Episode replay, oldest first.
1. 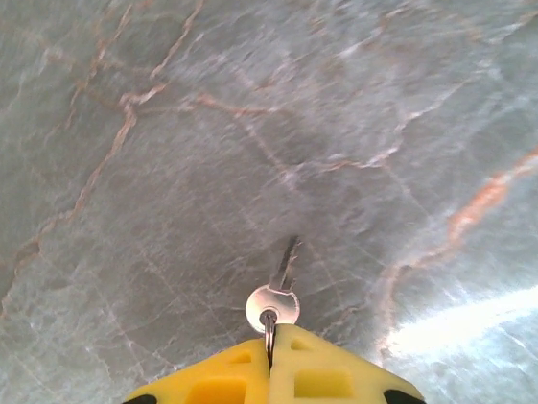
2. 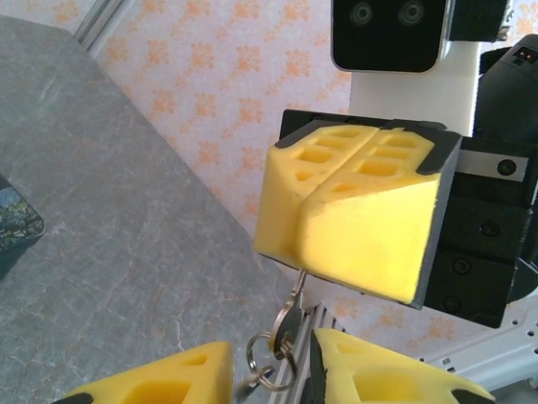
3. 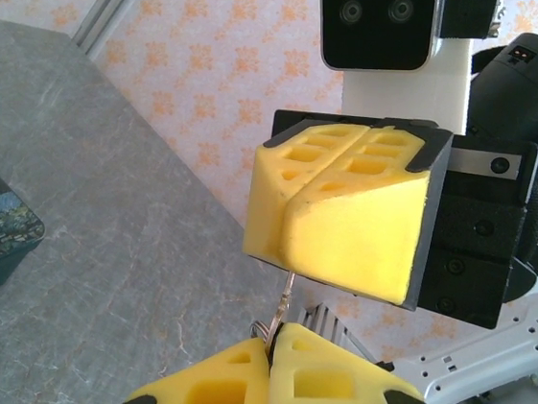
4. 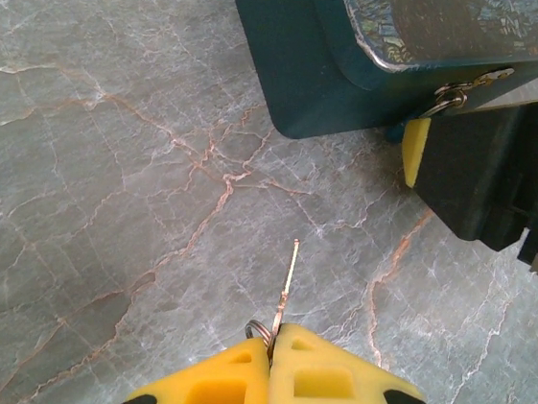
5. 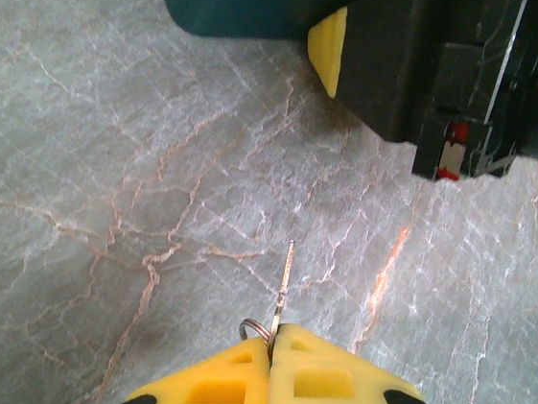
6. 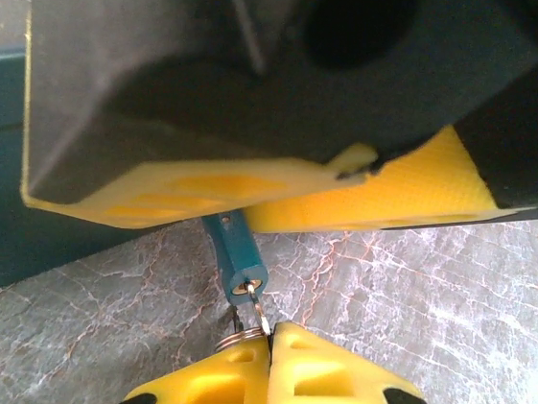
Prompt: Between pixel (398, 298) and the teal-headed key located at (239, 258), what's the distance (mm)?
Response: Best guess: 74 mm.

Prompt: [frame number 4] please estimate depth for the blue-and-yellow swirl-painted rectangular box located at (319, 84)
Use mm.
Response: Roughly 157 mm.

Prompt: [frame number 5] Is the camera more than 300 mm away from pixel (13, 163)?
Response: No

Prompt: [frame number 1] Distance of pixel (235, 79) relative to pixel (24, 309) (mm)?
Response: I get 102 mm.

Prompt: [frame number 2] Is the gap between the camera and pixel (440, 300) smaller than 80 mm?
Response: No

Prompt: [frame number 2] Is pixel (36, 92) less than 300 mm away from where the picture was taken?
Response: No

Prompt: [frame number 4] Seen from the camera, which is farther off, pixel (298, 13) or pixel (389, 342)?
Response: My answer is pixel (389, 342).

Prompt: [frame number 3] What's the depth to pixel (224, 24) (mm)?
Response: 706 mm, roughly.

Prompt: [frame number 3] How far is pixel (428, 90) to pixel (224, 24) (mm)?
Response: About 640 mm apart.

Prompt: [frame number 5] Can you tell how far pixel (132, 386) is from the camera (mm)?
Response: Looks like 113 mm.

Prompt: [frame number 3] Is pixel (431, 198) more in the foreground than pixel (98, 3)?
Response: Yes

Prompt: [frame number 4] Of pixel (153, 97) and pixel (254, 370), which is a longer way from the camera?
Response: The farther one is pixel (153, 97).

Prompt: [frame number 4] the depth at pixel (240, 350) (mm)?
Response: It's roughly 81 mm from the lens.

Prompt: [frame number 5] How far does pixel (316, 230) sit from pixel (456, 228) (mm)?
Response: About 107 mm.

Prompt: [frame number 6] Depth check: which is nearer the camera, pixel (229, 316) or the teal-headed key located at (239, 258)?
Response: Should be the teal-headed key located at (239, 258).

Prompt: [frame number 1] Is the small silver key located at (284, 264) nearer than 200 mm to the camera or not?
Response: Yes

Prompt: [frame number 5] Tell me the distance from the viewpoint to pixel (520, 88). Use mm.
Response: Roughly 113 mm from the viewpoint.

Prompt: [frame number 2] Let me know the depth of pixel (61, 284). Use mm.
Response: 375 mm.

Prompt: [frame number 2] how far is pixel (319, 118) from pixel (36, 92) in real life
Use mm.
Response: They're about 536 mm apart.

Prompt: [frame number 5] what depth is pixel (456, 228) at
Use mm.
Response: Around 224 mm.

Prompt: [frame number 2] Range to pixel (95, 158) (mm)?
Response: The camera is 545 mm from pixel (95, 158).

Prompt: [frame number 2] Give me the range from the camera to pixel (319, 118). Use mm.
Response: 162 mm.

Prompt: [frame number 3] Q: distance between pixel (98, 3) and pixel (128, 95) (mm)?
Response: It's about 176 mm.

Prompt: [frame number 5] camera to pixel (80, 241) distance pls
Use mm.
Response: 115 mm or so.

